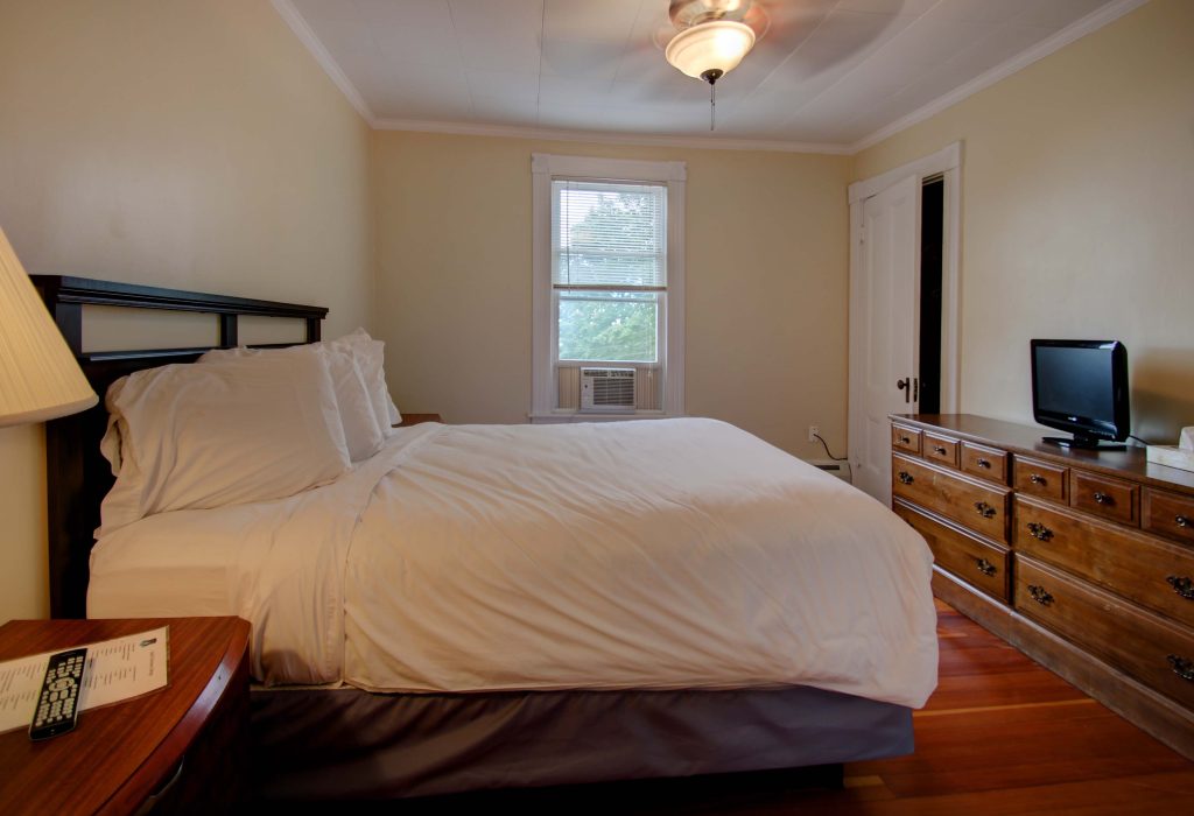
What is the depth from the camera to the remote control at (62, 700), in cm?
87.8
